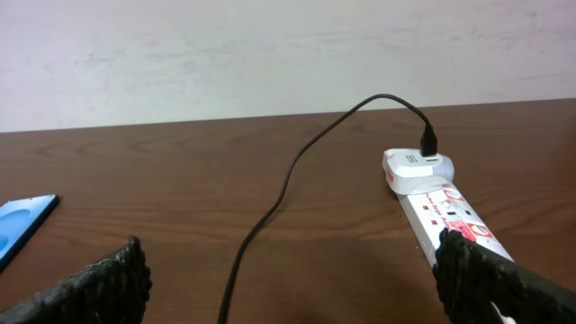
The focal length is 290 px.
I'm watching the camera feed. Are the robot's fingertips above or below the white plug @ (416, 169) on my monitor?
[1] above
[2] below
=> 2
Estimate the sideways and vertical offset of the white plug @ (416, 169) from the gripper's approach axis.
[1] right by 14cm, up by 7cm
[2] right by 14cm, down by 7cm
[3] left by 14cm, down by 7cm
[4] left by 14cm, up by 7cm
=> 2
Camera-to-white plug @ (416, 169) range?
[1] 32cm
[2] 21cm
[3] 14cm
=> 1
